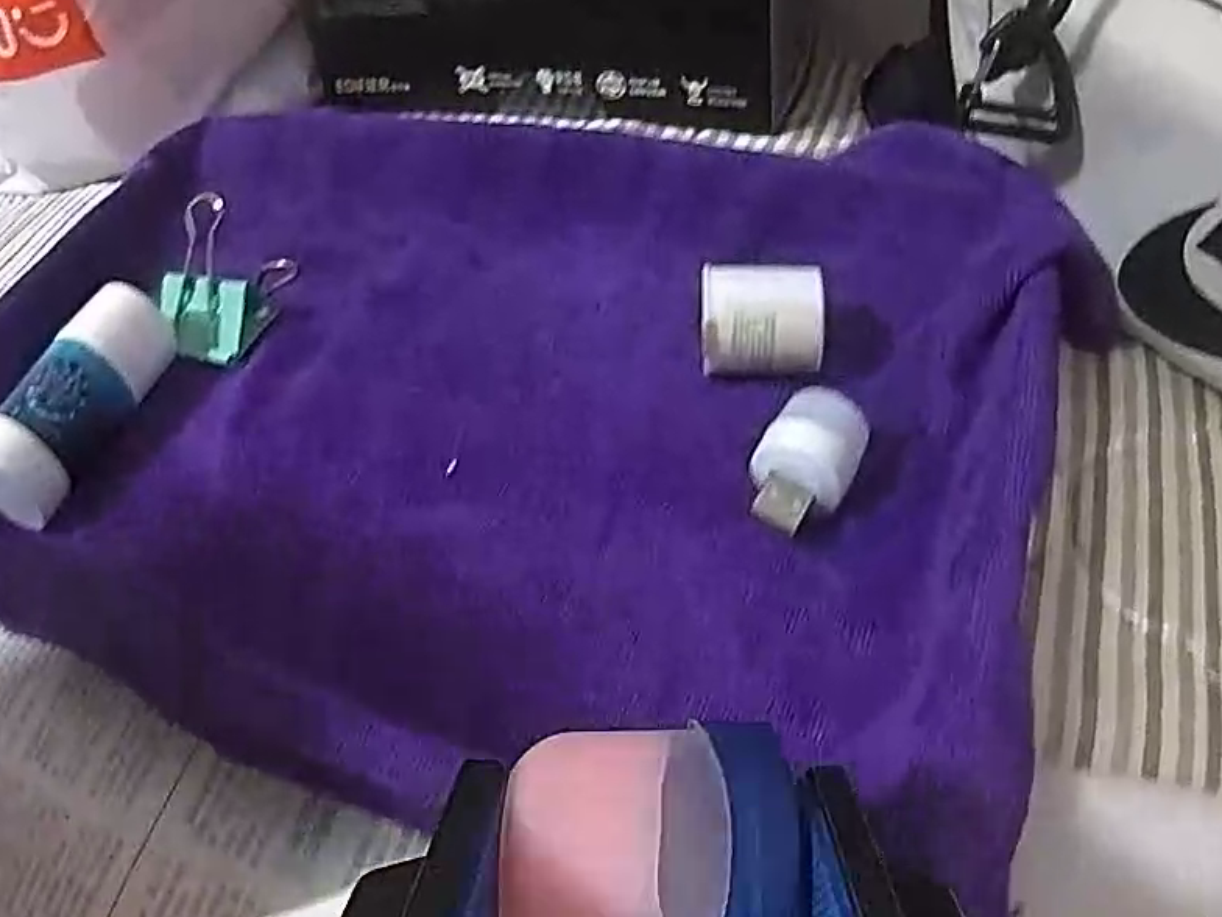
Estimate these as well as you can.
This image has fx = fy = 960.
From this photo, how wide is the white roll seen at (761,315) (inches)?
Approximately 1.3 in.
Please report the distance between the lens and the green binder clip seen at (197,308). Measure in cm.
Approximately 28.2 cm.
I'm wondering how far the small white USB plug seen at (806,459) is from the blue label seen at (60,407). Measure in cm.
Approximately 21.0 cm.
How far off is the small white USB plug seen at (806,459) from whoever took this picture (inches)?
Approximately 8.4 in.
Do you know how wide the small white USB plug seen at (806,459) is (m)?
Approximately 0.023 m.
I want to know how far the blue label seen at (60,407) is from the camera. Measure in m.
Approximately 0.238 m.
